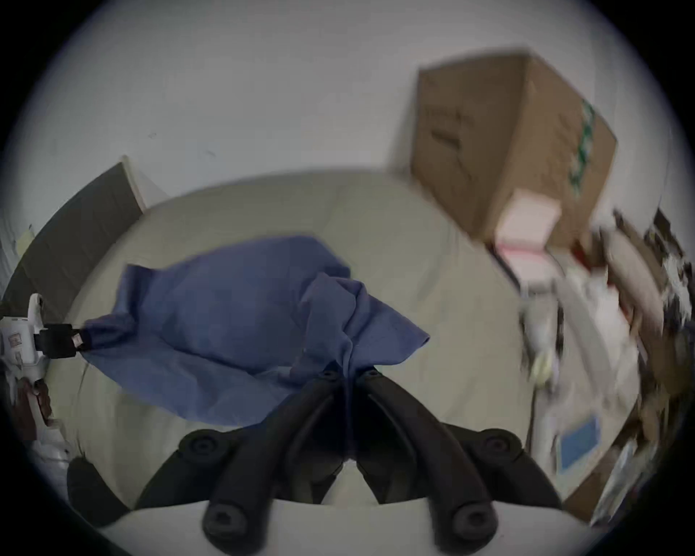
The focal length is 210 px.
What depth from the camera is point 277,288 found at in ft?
0.922

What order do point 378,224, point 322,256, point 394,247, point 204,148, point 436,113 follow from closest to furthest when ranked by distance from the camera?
1. point 322,256
2. point 394,247
3. point 378,224
4. point 436,113
5. point 204,148

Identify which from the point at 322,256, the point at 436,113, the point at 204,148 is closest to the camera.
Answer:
the point at 322,256

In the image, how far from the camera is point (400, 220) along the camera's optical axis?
47.2cm

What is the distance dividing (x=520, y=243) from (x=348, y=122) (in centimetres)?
77.1

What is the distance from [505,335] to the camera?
0.841ft

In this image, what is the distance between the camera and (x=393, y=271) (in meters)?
0.349

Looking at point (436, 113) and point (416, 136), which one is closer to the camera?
point (436, 113)

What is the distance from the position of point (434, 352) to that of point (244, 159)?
100.8cm

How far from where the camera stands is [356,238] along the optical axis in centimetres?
41.4

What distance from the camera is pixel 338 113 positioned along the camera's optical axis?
0.664m

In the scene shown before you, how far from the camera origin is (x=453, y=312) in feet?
0.948

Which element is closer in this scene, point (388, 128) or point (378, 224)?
point (378, 224)

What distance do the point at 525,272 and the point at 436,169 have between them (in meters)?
0.443

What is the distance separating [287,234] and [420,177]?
59.7 cm

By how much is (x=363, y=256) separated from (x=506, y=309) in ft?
0.922

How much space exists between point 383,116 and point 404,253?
2.280ft

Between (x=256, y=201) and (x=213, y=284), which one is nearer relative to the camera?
(x=213, y=284)

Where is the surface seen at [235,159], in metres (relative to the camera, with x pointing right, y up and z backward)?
(-0.512, 0.547, -0.750)

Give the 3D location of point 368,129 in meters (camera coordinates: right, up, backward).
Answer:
(0.090, 0.630, -0.721)

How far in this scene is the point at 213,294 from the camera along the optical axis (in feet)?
0.858

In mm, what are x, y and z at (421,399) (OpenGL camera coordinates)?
(87, -142, -204)

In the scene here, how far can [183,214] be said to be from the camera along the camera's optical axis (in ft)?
1.824
